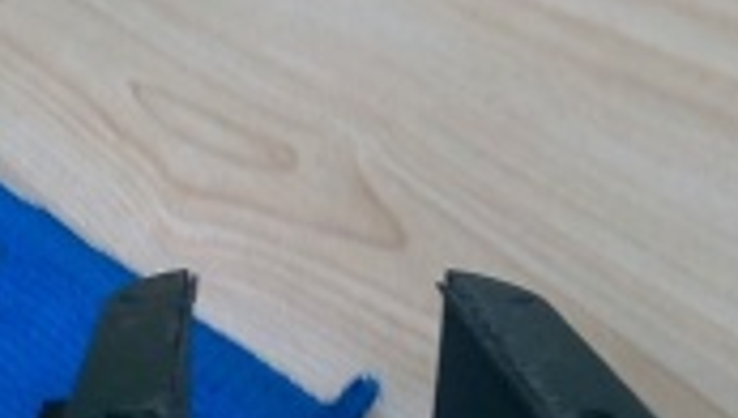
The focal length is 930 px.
Compared with point (296,368), point (31,74) is farther from the lens by 3cm.
The Euclidean distance from point (488,91) to point (138,23) measures 7cm.
The distance from the camera to point (313,36) is 19cm.
The z-distance from the camera to point (441,91) is 19cm.
The segment joining point (31,74) and point (441,91) has a length of 8cm.
